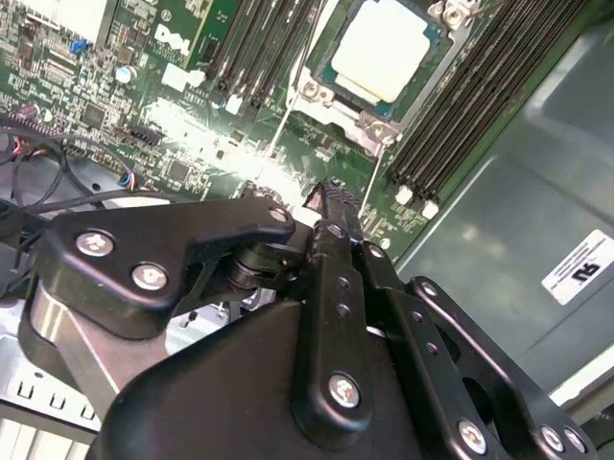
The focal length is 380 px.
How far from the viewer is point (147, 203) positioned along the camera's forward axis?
27.1cm

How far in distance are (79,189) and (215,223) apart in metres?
0.191

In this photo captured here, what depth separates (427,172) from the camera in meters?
0.241

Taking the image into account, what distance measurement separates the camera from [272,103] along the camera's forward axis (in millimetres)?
225

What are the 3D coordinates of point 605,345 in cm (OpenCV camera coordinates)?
(9.4, 3.7, 11.8)

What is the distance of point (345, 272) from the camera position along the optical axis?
9.9 centimetres

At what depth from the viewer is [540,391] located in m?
0.094

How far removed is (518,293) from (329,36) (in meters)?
0.161

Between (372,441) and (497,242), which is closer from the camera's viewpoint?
(372,441)

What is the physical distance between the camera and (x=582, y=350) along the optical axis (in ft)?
0.410

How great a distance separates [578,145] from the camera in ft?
0.579

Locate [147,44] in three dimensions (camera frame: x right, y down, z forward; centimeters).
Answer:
(-8.8, -10.3, 21.1)

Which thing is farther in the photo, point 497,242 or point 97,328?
point 497,242

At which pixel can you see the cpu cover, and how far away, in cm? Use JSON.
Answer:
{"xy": [357, 115], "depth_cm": 22.2}

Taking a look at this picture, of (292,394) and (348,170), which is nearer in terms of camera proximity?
(292,394)

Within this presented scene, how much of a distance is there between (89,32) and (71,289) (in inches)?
7.66

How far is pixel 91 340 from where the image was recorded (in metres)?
0.064

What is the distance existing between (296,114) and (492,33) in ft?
0.382
